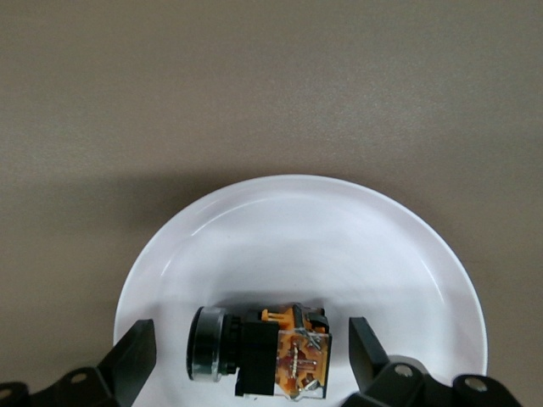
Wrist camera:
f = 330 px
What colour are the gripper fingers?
The gripper fingers are black.
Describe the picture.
A black and orange switch-like component with a round end lies on a white plate on a brownish-grey surface, between two black gripper fingers.
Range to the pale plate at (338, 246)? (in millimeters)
169 millimetres
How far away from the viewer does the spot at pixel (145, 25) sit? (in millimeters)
162 millimetres
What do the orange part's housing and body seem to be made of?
Mostly plastic
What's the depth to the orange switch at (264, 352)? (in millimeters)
151 millimetres
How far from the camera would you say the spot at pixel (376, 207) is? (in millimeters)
159 millimetres
